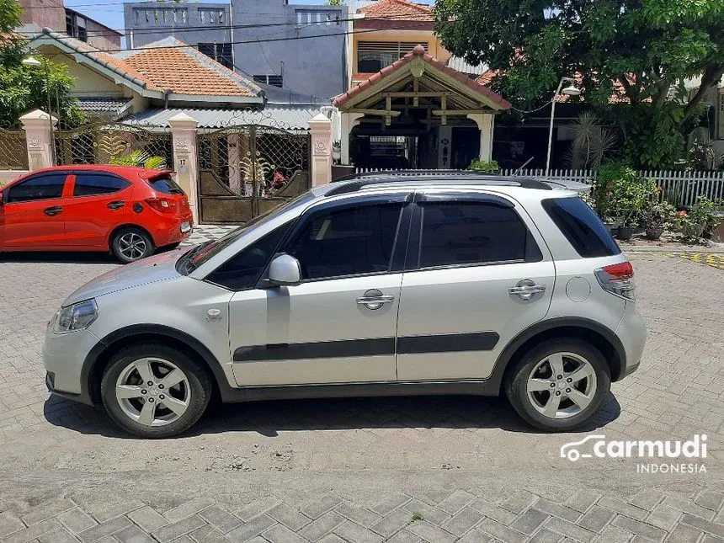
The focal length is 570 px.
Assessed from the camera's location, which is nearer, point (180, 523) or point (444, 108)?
point (180, 523)

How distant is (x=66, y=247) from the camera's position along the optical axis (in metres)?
9.59

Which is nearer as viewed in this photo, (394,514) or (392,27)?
(394,514)

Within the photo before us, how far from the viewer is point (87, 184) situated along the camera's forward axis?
9461mm

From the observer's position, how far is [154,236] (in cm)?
959

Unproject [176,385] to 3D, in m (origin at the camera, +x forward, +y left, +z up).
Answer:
(3.73, 1.22, -0.75)

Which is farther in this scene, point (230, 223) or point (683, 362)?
point (230, 223)

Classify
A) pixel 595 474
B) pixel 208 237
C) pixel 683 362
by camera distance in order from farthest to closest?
pixel 208 237 > pixel 683 362 > pixel 595 474

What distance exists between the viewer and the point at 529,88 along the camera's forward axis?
1348 cm

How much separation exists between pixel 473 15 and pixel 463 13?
0.48m

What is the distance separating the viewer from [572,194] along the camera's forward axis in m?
3.98

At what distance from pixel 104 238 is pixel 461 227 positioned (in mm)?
7609

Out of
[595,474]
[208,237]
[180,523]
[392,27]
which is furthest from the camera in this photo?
[392,27]

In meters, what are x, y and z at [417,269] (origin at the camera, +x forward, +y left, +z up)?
(3.71, -0.37, 0.01)

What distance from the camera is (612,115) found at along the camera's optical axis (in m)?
14.5

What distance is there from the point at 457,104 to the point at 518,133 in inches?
212

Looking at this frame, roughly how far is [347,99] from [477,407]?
34.9 feet

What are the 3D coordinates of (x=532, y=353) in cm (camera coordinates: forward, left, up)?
(379, -114, -55)

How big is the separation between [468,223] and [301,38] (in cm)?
2367

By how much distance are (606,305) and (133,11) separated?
2758 centimetres

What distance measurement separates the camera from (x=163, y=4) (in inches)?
1009

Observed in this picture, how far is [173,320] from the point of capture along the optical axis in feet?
11.8

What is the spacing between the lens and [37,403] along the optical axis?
4367 mm
